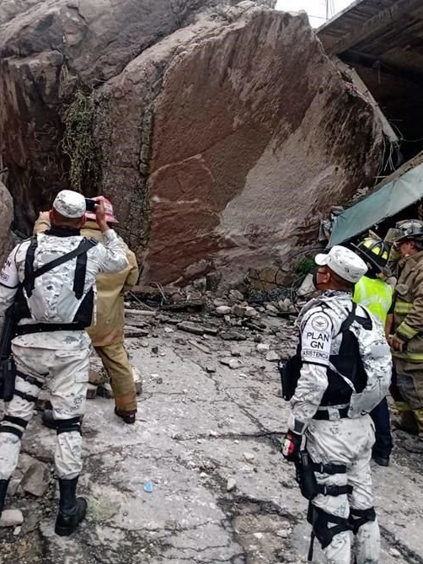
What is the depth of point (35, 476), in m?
2.934
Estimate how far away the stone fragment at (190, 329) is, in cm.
617.2
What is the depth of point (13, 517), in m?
2.633
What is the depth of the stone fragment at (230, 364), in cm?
546.5
